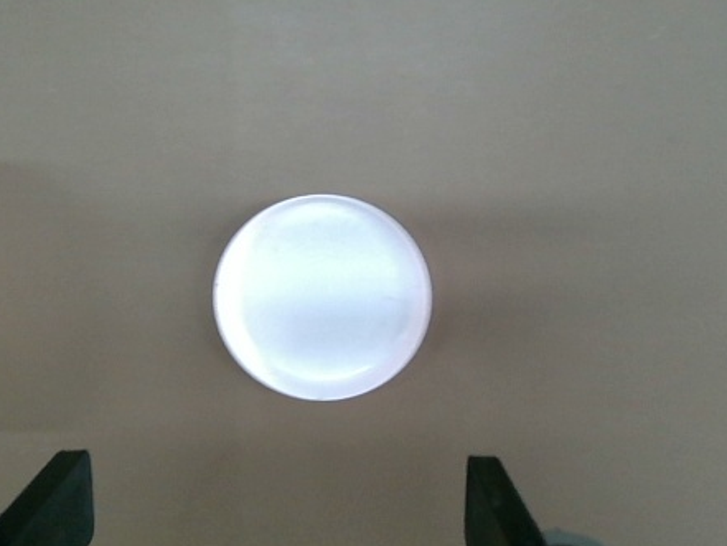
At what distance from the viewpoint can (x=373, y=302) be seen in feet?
1.887

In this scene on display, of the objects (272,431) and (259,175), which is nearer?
(259,175)

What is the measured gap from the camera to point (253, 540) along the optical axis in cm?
63.2

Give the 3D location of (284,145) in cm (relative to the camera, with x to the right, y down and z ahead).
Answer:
(-6.9, -11.0, 54.4)

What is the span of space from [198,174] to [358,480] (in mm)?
324

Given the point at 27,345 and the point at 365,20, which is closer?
the point at 365,20

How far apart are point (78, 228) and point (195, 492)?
27.6 centimetres

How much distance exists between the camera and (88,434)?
605 mm

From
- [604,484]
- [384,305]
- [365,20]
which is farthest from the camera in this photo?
[604,484]

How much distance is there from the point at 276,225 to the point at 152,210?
112mm

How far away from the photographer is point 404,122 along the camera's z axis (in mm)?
541

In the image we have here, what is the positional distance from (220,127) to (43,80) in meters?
0.159

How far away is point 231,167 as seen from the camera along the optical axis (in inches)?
21.58

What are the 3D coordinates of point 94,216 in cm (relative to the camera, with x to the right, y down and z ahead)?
(-24.1, -5.0, 55.7)

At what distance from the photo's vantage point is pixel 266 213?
550 mm

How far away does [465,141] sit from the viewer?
54.5 cm

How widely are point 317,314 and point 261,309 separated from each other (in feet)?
0.165

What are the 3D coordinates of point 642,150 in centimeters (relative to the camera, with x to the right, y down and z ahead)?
(23.6, -10.4, 54.9)

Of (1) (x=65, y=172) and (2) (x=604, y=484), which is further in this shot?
(2) (x=604, y=484)

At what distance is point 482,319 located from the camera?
58.2 cm

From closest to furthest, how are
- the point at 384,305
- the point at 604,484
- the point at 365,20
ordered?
the point at 365,20 → the point at 384,305 → the point at 604,484

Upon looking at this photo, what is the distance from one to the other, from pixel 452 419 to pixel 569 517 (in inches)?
5.93

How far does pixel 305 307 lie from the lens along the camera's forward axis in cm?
57.4
